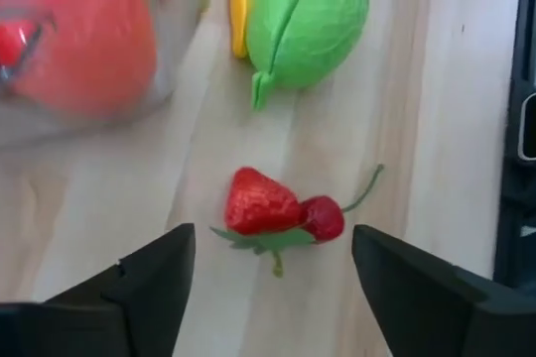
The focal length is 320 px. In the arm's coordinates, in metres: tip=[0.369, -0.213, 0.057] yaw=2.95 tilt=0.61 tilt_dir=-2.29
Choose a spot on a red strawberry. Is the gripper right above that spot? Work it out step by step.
Red strawberry: at (261, 201)
Spot straight below the gripper: (247, 237)
Error right in the picture ≈ 0.004 m
Error up in the picture ≈ 0.014 m
Picture right, in the arm's axes = (cos(yaw), sin(yaw)) = (cos(2.95), sin(2.95)) = (-0.982, 0.190)
Picture up, in the arm's axes = (-sin(yaw), cos(yaw)) = (-0.190, -0.982)
Move = error right × picture right + error up × picture up = 0.004 × (-0.982, 0.190) + 0.014 × (-0.190, -0.982) = (-0.007, -0.013) m
Target = tip + move = (0.369, -0.213) + (-0.007, -0.013) = (0.362, -0.226) m
Distance to move = √((-0.007)² + (-0.013)²) = 0.015 m
Lined up (within 0.02 m)? 0.015 < 0.02, so yes
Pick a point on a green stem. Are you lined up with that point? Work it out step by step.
Green stem: at (365, 193)
Spot straight below the gripper: (247, 237)
Error right in the picture ≈ 0.070 m
Error up in the picture ≈ 0.022 m
Picture right, in the arm's axes = (cos(yaw), sin(yaw)) = (cos(2.95), sin(2.95)) = (-0.982, 0.190)
Picture up, in the arm's axes = (-sin(yaw), cos(yaw)) = (-0.190, -0.982)
Move = error right × picture right + error up × picture up = 0.070 × (-0.982, 0.190) + 0.022 × (-0.190, -0.982) = (-0.073, -0.008) m
Target = tip + move = (0.369, -0.213) + (-0.073, -0.008) = (0.296, -0.221) m
Distance to move = √((-0.073)² + (-0.008)²) = 0.073 m
Lined up (within 0.02 m)? 0.073 ≥ 0.02, so no
